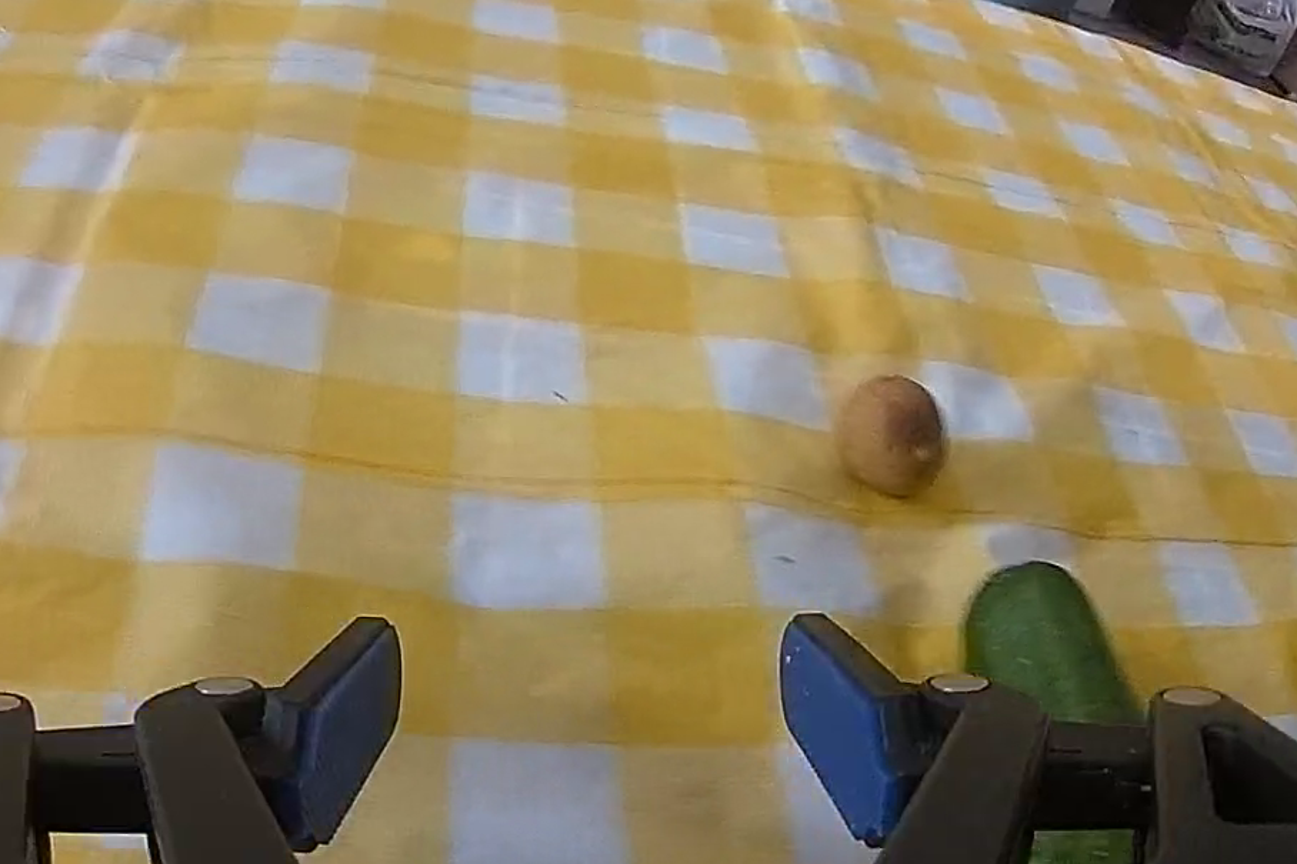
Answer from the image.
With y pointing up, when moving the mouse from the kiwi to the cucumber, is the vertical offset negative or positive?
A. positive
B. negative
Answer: B
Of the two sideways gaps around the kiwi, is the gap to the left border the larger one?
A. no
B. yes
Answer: B
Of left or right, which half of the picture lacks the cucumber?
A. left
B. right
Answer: A
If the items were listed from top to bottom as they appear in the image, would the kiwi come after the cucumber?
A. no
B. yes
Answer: A
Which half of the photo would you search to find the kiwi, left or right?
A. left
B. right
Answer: B
